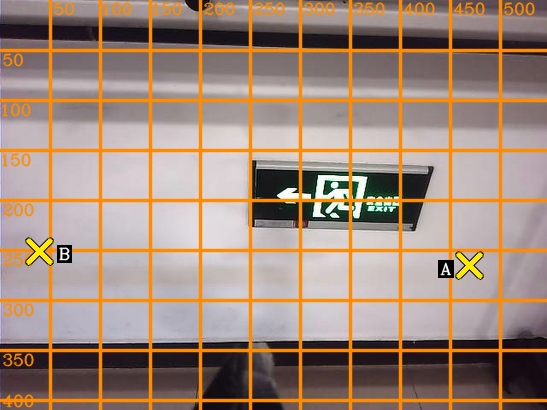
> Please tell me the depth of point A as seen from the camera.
0.934 m
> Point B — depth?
0.857 m
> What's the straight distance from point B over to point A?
0.985 m
